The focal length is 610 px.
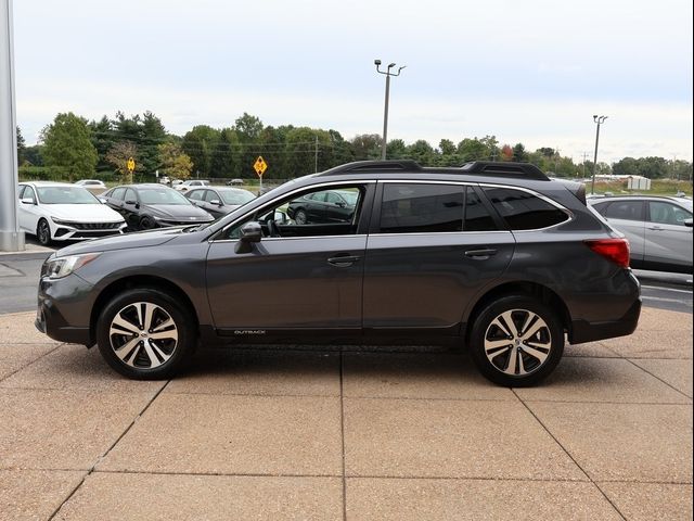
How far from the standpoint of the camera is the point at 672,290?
30.1 ft

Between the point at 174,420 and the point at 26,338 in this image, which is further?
the point at 26,338

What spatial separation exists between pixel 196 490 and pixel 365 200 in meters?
2.55

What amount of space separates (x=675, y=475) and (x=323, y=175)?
3145 millimetres

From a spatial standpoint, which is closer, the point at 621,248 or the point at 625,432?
the point at 625,432

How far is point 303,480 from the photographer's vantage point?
10.6 ft

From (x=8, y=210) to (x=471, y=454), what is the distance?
12.2m

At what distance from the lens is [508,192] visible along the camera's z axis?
15.9 ft

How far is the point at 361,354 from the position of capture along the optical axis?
5617 mm

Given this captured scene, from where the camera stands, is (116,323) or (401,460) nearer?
(401,460)

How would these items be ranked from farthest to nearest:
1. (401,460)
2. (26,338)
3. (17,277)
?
(17,277), (26,338), (401,460)

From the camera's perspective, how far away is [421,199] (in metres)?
4.82

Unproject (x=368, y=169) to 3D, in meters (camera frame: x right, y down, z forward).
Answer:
(0.17, -0.73, 4.96)

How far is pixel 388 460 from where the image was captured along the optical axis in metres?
3.48

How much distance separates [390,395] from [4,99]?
11.4m

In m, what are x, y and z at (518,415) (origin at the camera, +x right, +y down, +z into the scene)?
(1.18, 1.06, 4.20)

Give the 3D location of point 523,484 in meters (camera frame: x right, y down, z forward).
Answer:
(0.93, 1.18, 3.23)

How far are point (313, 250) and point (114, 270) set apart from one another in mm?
1535

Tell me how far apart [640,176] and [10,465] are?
3416mm

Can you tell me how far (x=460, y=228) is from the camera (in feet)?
15.7

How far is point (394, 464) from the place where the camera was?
11.3 ft

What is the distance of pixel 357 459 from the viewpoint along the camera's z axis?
11.5 ft

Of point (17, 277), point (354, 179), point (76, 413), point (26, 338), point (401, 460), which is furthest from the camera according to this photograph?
point (17, 277)
